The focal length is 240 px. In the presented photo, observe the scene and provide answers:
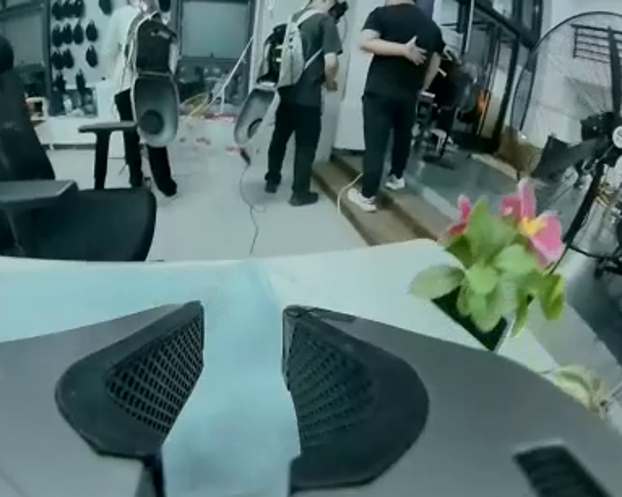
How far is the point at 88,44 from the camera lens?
4.555 feet

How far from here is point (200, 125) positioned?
2.029m

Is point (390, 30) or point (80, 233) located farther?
point (390, 30)

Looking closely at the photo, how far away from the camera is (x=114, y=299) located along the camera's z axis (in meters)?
0.170

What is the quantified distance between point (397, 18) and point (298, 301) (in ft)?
5.668

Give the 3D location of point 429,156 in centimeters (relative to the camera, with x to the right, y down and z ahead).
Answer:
(151.9, -105.8, 291.4)

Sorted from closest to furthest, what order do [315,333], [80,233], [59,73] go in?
[315,333], [80,233], [59,73]

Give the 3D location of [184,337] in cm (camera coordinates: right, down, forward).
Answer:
(-4.7, 3.7, 8.8)

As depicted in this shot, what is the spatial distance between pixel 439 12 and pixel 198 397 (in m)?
4.128

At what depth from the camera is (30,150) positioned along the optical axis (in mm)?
444

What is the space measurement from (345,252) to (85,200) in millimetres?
993

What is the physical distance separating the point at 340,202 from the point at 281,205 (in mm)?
466

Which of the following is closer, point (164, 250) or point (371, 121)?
point (164, 250)

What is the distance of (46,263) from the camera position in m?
0.160

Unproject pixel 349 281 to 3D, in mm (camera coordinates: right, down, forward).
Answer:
(41, 35, 270)

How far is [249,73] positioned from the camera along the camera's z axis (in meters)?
2.254

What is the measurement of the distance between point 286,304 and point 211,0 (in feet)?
10.610

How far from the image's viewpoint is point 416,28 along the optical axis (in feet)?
3.662

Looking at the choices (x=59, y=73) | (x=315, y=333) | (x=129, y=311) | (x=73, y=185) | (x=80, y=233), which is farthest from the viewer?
(x=59, y=73)

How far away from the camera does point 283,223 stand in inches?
65.80

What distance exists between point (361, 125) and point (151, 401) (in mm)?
2783

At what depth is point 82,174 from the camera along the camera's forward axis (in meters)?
1.566

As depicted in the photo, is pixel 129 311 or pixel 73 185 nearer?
pixel 129 311
